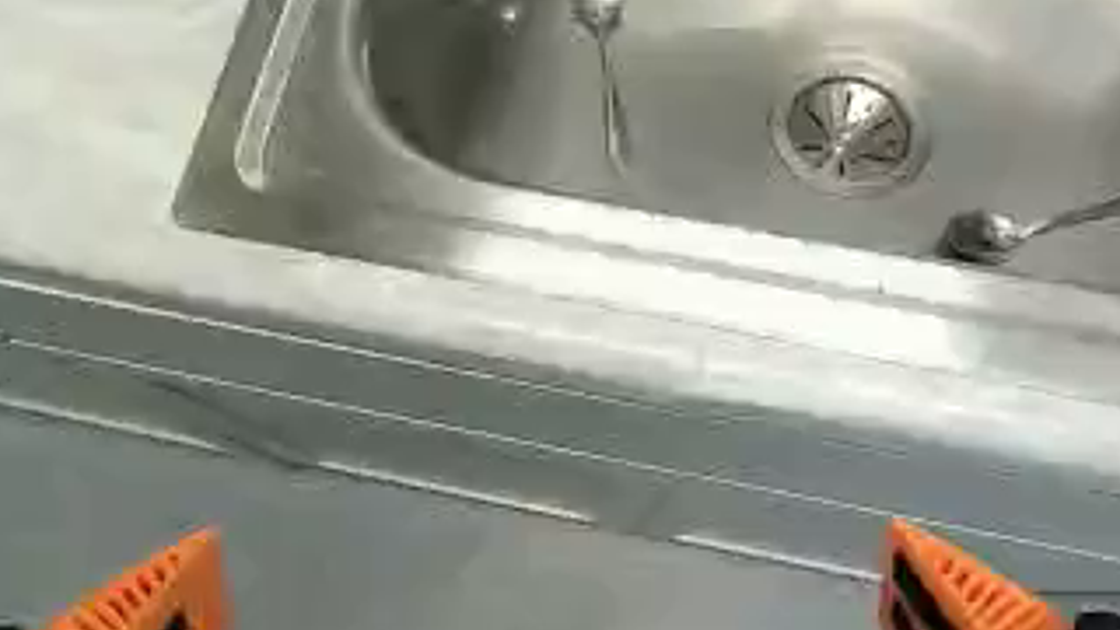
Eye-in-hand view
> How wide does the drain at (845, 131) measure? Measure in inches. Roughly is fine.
Roughly 4 inches.
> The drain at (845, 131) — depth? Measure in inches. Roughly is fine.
Roughly 23 inches.
